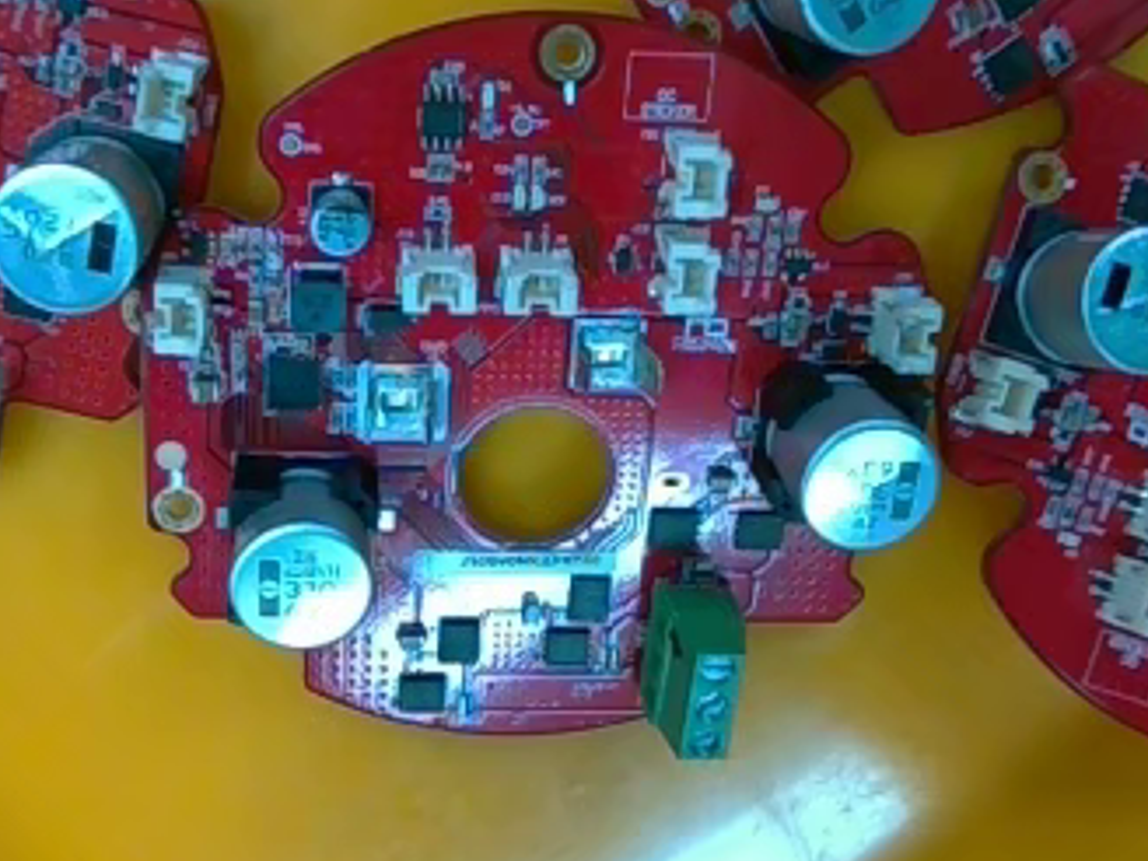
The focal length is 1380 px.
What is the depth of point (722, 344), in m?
0.16
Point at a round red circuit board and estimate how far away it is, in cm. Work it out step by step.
Location: (603, 215)
Endpoints: (416, 716), (645, 29)
Size in pixels = √((645 - 416)² + (716 - 29)²) = 724 px
Real size ≈ 8.9 cm
Distance from the camera = focal length · real size / size in pixels = 1380 · 8.9 / 724 = 17.0 cm
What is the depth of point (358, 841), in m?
0.19
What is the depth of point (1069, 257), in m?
0.15
